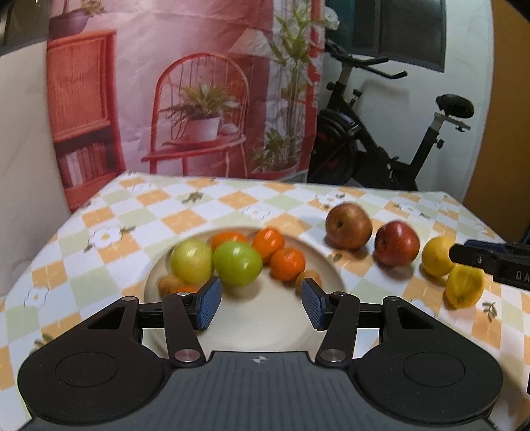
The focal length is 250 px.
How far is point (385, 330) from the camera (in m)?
0.070
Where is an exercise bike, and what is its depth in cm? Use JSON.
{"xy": [337, 160], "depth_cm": 136.1}
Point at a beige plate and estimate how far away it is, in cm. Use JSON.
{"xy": [265, 318], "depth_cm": 22.0}
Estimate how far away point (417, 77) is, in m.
1.039
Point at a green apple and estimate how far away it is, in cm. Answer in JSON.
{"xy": [192, 265], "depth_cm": 22.7}
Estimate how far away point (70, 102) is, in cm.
46.2
